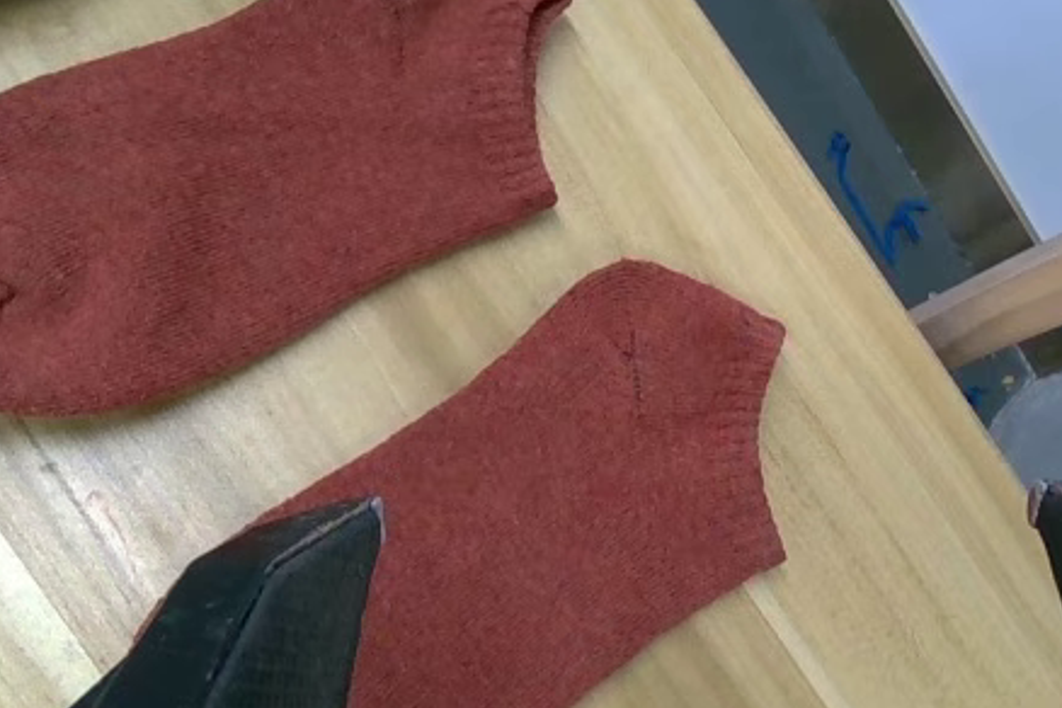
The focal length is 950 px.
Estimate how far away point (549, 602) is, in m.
0.222
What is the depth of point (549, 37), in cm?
27.1
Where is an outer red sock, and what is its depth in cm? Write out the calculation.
Pixel: (549, 532)
Edges: (418, 423), (606, 676)
Size in pixels = sqrt((606 - 418)^2 + (676 - 423)^2) = 315 px
Real size: about 7.5 cm
Distance from the camera = focal length * real size / size in pixels = 950 * 7.5 / 315 = 22.6 cm
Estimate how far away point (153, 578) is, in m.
0.202
